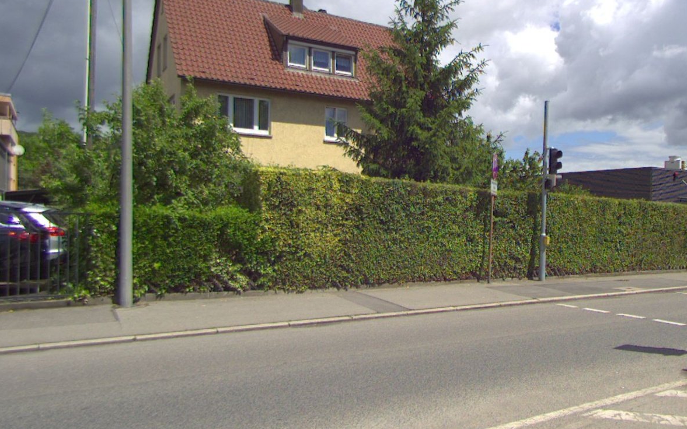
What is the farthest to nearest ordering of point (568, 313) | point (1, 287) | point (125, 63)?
point (1, 287) > point (125, 63) > point (568, 313)

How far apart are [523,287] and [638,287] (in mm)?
3027

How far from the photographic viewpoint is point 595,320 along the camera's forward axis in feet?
26.8

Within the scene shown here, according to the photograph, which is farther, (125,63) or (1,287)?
(1,287)

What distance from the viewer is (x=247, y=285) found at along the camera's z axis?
420 inches

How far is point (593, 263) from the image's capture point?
14832mm

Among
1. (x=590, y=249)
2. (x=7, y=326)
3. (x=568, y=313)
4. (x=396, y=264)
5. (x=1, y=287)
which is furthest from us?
(x=590, y=249)

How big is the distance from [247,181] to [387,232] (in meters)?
2.91

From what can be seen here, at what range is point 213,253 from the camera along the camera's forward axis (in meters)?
10.2

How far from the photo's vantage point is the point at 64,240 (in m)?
10.9

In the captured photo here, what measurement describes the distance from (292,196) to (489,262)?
16.8 ft

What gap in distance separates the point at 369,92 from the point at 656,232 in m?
9.34

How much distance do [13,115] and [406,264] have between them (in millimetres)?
59389

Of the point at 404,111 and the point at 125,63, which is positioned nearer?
the point at 125,63

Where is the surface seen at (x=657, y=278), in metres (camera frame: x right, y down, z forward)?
(7.87, 1.54, 13.53)

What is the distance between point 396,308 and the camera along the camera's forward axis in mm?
9376

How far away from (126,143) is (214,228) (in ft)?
6.14

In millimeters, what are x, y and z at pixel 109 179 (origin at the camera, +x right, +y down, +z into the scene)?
(-4204, -609, 11174)

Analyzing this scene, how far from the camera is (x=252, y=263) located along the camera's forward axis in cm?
1057

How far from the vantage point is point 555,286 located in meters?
11.9

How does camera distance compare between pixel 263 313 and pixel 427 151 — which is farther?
pixel 427 151

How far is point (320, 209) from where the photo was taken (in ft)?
36.1

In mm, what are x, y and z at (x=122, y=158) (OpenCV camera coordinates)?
(-3333, -822, 9383)
